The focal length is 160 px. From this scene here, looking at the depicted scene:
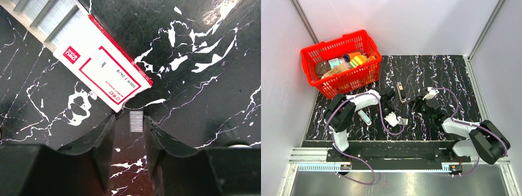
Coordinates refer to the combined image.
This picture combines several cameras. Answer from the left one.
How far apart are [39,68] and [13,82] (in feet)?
0.107

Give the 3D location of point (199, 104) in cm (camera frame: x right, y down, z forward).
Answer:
(6.0, 0.5, 14.0)

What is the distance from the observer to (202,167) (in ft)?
0.134

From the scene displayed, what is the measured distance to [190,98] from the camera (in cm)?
13.7

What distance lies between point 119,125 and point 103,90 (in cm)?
4.6

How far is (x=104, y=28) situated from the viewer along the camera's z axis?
0.377 feet

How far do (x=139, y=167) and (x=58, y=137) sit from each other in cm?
9.8

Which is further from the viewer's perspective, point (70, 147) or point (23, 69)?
point (23, 69)

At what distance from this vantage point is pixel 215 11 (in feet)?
0.342

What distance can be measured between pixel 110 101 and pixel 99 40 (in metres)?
0.049

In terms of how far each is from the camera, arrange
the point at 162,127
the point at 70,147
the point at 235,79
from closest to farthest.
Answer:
the point at 70,147
the point at 235,79
the point at 162,127

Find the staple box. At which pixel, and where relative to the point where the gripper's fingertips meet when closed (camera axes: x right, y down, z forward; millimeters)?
(102, 73), offset (-20, -39, -29)

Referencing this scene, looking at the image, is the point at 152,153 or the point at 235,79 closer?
the point at 152,153

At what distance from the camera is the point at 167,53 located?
12.0 cm

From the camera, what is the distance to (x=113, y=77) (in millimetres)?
121

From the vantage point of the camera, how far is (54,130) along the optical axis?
0.554 feet

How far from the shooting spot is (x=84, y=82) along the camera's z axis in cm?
12.6

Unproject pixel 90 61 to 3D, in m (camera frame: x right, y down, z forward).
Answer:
(-0.030, -0.028, 0.116)
